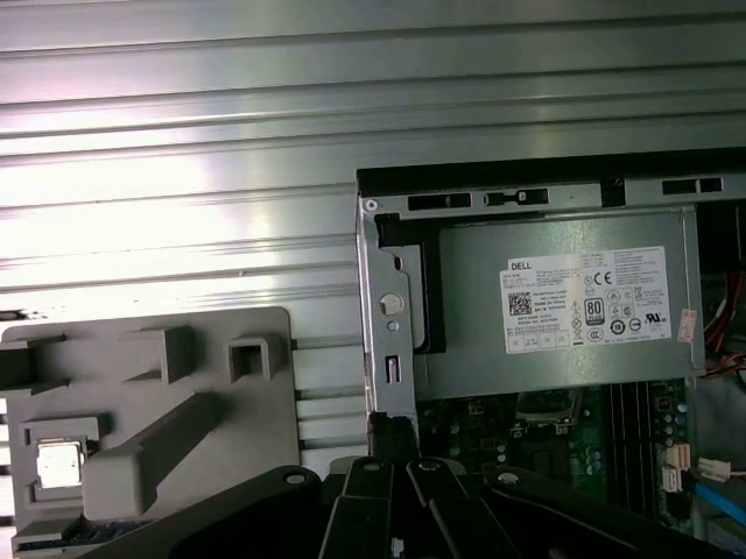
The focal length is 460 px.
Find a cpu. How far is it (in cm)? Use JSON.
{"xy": [58, 462], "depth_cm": 33.8}
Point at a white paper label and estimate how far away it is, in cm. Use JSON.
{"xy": [589, 299], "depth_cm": 20.9}
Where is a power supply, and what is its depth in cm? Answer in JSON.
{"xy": [466, 303], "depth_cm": 20.7}
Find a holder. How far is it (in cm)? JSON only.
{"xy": [128, 338], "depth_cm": 32.4}
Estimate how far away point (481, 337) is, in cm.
20.7
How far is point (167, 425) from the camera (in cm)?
27.2
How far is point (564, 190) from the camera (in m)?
0.198
